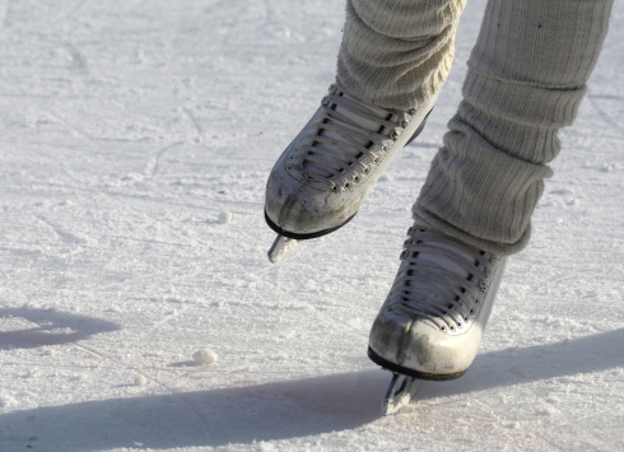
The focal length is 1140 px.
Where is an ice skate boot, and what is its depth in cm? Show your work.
Location: (433, 312)
Endpoints: (387, 413), (464, 243)
Apparent size = √((464 − 387)² + (413 − 243)²) = 187 px
True size ≈ 18.4 cm
Distance = focal length × true size / apparent size = 1140 × 18.4 / 187 = 112.2 cm
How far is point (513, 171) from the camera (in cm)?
111.6
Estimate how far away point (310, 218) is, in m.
1.208
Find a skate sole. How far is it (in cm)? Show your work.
Location: (411, 371)
Endpoints: (368, 357), (459, 377)
Apparent size = √((459 − 368)² + (377 − 357)²) = 93 px
True size ≈ 8.9 cm
Distance = focal length × true size / apparent size = 1140 × 8.9 / 93 = 109.1 cm
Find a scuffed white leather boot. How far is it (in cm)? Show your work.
Location: (336, 163)
Endpoints: (271, 259), (436, 94)
Apparent size = √((436 − 271)² + (259 − 94)²) = 233 px
True size ≈ 25.2 cm
Distance = focal length × true size / apparent size = 1140 × 25.2 / 233 = 123.3 cm
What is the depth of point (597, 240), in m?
1.499
